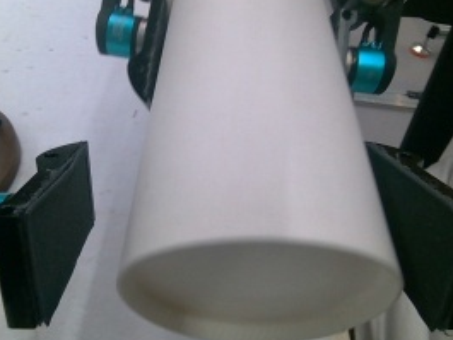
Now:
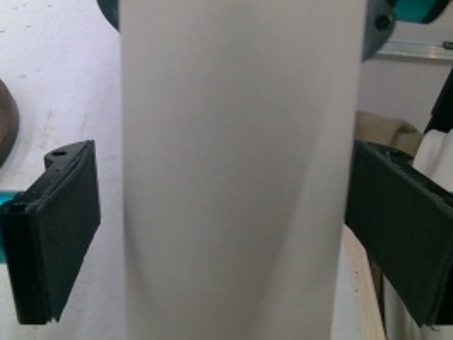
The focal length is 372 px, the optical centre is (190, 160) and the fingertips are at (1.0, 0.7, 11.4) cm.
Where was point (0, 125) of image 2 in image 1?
[4, 158]
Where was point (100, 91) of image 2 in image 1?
[96, 129]
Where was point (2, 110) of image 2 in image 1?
[6, 144]
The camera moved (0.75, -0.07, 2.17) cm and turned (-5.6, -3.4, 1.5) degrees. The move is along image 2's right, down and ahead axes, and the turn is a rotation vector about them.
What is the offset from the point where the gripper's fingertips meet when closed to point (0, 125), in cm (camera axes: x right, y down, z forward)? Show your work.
In image 1: (4, 158)
Lens distortion: small
With the camera's turn undone = (4, 158) rotated by (5.6, 3.4, -1.5) degrees = (30, 127)
Disparity in x = 30 - 0 = 30 px
Pixels from centre = 30 - 190 = -160 px
Depth = (focal length · move right - pixels from centre · move ahead) / disparity = (372 · 0.75 - (-160) · 2.17) / 30 = (279 - (-347.2)) / 30 = 626.2 / 30 = 20.9 cm
Right of the camera = (x - centre x) · depth / focal length = (0 - 190) · 20.9 / 372 = -10.7 cm
Down from the camera = (y - centre y) · depth / focal length = (125 - 160) · 20.9 / 372 = -2.0 cm
Offset = (right, down, depth) - fingertips = (-10.7, -2.0, 20.9) - (1.0, 0.7, 11.4) = (-11.7, -2.7, 9.5) cm
Between the fingers? no
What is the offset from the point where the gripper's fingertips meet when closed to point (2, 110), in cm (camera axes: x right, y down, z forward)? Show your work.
In image 1: (6, 144)
Lens distortion: small
With the camera's turn undone = (6, 144) rotated by (5.6, 3.4, -1.5) degrees = (31, 113)
Disparity in x = 31 - 2 = 29 px
Pixels from centre = 31 - 190 = -159 px
Depth = (focal length · move right - pixels from centre · move ahead) / disparity = (372 · 0.75 - (-159) · 2.17) / 29 = (279 - (-345.03)) / 29 = 624.03 / 29 = 21.5 cm
Right of the camera = (x - centre x) · depth / focal length = (2 - 190) · 21.5 / 372 = -10.9 cm
Down from the camera = (y - centre y) · depth / focal length = (110 - 160) · 21.5 / 372 = -2.9 cm
Offset = (right, down, depth) - fingertips = (-10.9, -2.9, 21.5) - (1.0, 0.7, 11.4) = (-11.9, -3.6, 10.1) cm
Between the fingers? no
